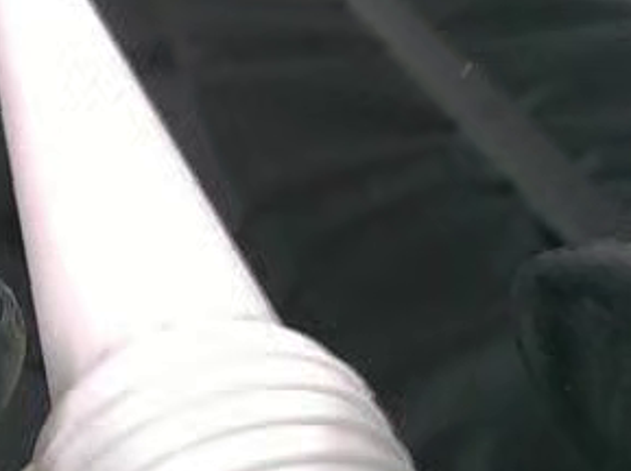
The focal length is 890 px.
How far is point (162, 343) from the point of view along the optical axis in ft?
0.31

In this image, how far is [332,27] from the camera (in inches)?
10.10

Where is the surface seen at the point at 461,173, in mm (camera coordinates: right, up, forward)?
(31, 14, 197)

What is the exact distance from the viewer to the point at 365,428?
0.290 ft

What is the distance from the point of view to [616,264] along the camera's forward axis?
0.298 feet

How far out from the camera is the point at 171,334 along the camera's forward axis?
9.8 centimetres

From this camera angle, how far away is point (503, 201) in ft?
0.62

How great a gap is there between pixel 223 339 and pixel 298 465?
2.2 centimetres

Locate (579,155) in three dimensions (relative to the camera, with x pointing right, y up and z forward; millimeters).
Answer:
(58, 18, 207)

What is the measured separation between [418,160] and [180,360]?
117 millimetres

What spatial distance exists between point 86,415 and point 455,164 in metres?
0.13

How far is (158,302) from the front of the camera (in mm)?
112

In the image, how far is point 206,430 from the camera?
0.266ft

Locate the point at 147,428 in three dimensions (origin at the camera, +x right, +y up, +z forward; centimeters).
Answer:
(-1.6, -1.8, 8.2)

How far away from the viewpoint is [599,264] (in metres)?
0.09
